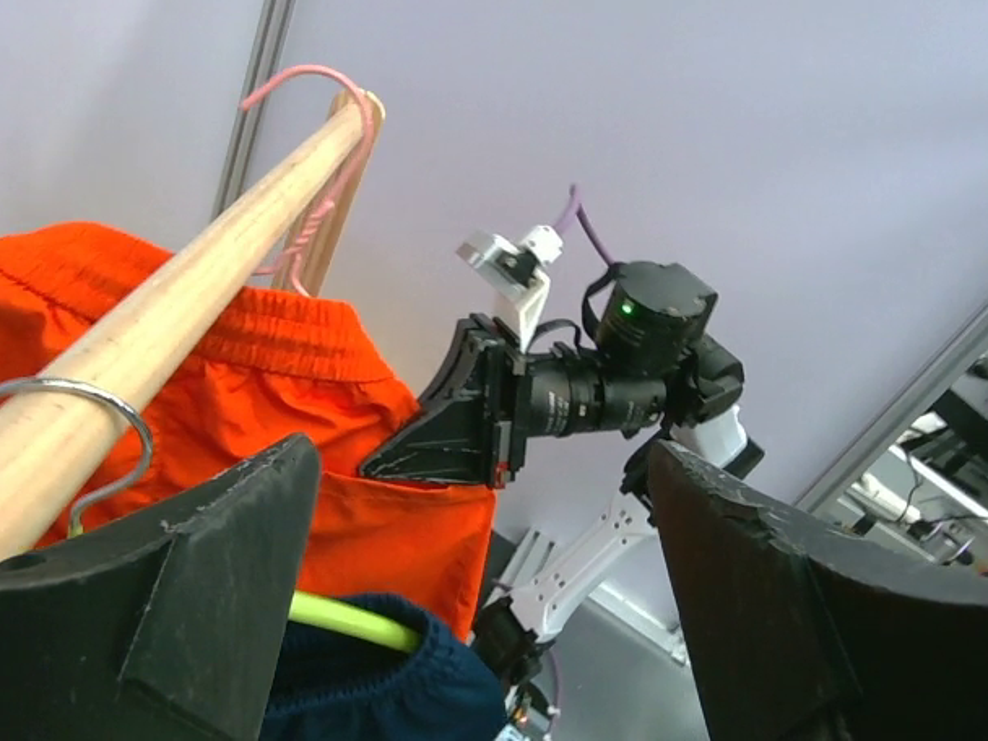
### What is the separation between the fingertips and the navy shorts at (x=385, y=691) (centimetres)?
18.2cm

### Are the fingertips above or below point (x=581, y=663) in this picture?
Above

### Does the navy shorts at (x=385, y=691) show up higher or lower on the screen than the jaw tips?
Lower

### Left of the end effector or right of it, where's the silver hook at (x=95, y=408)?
Left

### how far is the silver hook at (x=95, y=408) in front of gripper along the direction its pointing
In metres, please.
0.024m

